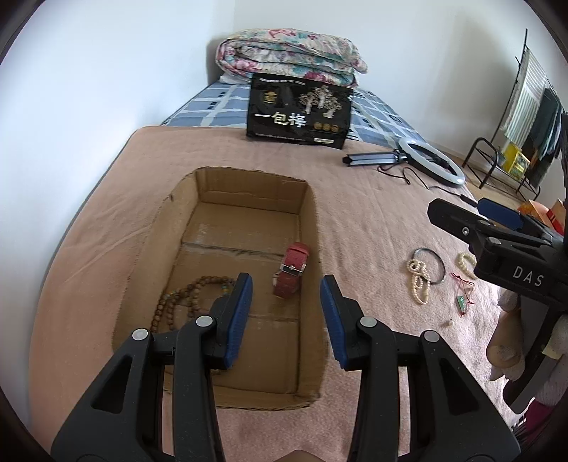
<question>What is the distance between the open cardboard box at (213, 185) and point (439, 186), measured point to point? Give it in millimeters. Just the number.</question>
<answer>541</answer>
<question>Which of the two, point (205, 108) or the red watch at (292, 270), is further from the camera?</question>
<answer>point (205, 108)</answer>
<question>Please give distance of point (155, 225) from the red watch at (292, 270). Give it in millimeters. Just the number.</question>
<answer>153</answer>
<question>quick q: point (142, 78) farther from cam than the open cardboard box at (213, 185)? (Y/N)</question>
<answer>Y</answer>
<question>Who is nearer to the camera, point (260, 37) or point (439, 186)?</question>
<answer>point (439, 186)</answer>
<question>i need the depth for point (230, 284)
Give it in millimeters. Just the number.</question>
<answer>234</answer>
